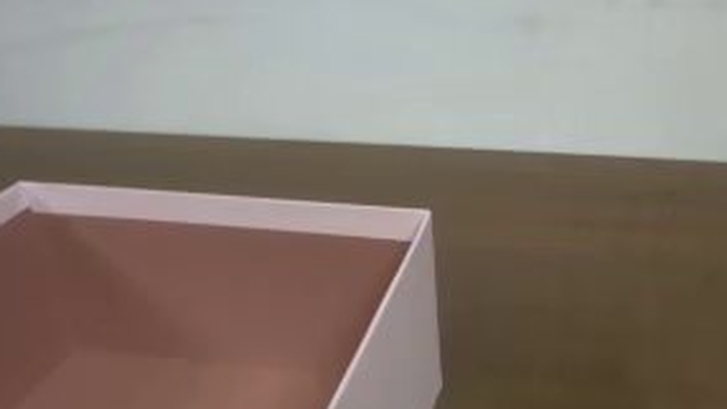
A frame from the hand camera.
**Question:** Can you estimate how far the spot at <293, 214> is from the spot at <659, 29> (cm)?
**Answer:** 33.8 cm

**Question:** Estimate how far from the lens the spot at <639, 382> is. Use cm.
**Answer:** 37.3 cm

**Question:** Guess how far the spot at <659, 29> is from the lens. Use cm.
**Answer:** 56.6 cm

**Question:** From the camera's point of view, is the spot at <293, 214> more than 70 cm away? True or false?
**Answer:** false

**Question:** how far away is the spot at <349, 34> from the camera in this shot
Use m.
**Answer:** 0.634 m

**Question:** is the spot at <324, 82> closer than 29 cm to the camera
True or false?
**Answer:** false

